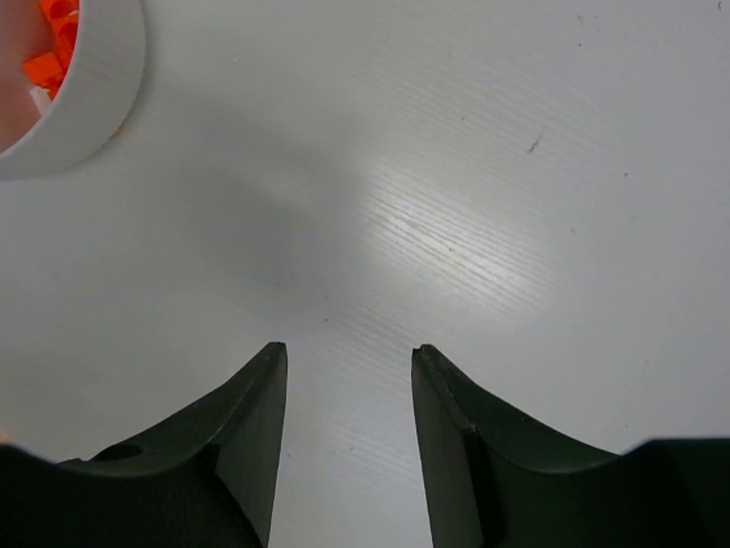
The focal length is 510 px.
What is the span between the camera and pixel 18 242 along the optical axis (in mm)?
294

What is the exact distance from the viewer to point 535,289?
1.046 feet

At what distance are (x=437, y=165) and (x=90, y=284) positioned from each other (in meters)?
0.218

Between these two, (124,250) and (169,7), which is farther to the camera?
(124,250)

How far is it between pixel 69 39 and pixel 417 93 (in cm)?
17.7

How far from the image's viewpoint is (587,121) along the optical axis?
0.301m

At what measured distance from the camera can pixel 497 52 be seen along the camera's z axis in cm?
29.1

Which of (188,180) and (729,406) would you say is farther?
(729,406)

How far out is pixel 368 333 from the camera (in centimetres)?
31.7

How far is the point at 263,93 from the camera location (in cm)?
28.7

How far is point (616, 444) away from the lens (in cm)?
34.3

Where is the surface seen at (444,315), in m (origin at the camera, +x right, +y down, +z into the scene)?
(0.049, 0.026, 0.318)

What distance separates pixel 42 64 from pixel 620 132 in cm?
30.8

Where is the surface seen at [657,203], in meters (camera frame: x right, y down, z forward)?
(0.179, -0.043, 0.313)

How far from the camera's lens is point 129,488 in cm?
4.4

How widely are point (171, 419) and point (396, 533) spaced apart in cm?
30.2

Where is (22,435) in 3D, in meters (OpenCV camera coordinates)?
(-0.217, 0.102, 0.317)

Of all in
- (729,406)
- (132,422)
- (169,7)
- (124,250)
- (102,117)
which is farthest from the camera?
(729,406)

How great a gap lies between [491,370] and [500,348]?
0.016m

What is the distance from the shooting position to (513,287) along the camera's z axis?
0.318 m

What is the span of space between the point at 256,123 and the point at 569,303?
0.219 m

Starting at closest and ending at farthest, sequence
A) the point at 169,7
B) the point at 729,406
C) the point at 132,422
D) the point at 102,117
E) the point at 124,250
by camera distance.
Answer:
the point at 102,117
the point at 169,7
the point at 124,250
the point at 132,422
the point at 729,406
